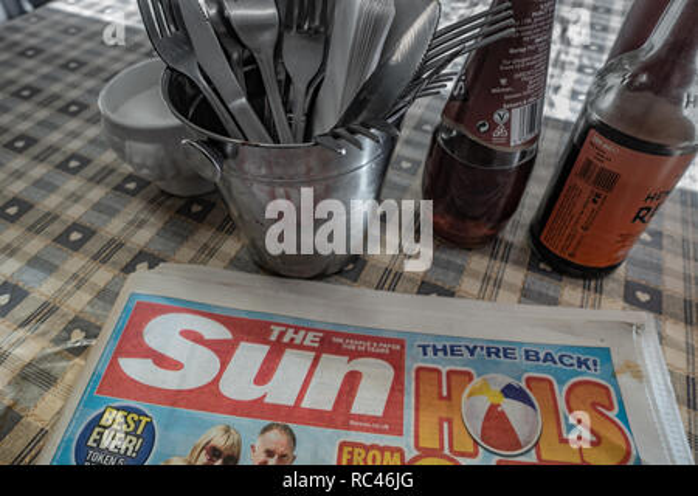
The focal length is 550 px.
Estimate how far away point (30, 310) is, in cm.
30.1
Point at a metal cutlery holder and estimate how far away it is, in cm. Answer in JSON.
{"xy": [278, 180], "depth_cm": 25.4}
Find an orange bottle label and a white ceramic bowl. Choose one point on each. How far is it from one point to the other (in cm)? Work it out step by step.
Orange bottle label: at (608, 202), depth ≈ 28.0 cm
White ceramic bowl: at (148, 130), depth ≈ 30.6 cm
Offset in the image plane ≈ 24.9 cm
Depth offset = 30.6 − 28.0 = 2.6 cm
Total distance = √(offset in the image plane² + depth offset²) = √(24.9² + 2.6²) = 25.0 cm
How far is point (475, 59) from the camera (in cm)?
27.6
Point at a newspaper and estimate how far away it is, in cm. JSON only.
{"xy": [359, 380], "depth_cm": 27.5}
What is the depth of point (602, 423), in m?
0.262
